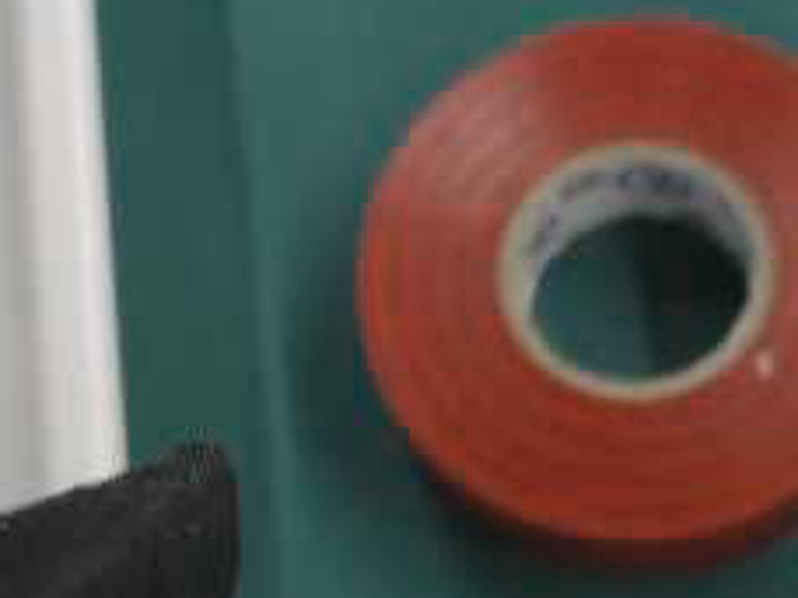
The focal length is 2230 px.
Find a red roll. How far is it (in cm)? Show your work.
Location: (684, 120)
Endpoints: (548, 537), (728, 33)
Size in the image = √((728 - 548)² + (537 - 33)²) = 535 px
Physical size ≈ 7.4 cm
Distance = focal length · physical size / size in the image = 2230 · 7.4 / 535 = 30.8 cm
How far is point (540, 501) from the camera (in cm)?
28.4
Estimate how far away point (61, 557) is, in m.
0.133
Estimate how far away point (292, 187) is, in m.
0.319
